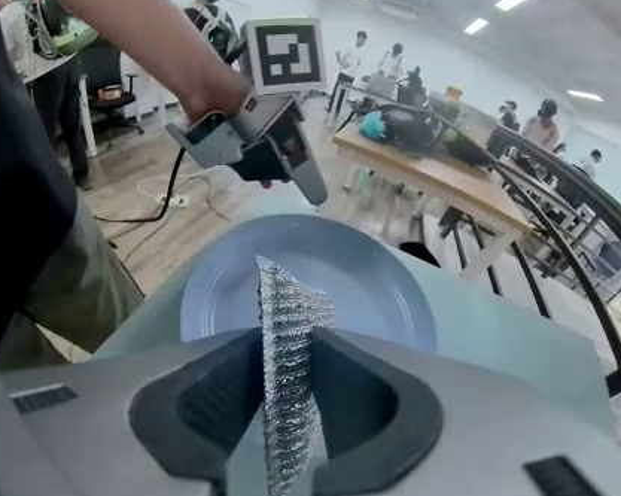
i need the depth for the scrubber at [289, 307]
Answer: 107 mm.
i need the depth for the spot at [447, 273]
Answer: 351 mm.
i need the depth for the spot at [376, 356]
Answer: 78 mm.
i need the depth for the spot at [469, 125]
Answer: 1074 mm.
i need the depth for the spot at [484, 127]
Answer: 1056 mm.
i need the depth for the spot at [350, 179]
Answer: 2251 mm.
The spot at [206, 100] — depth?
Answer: 166 mm.
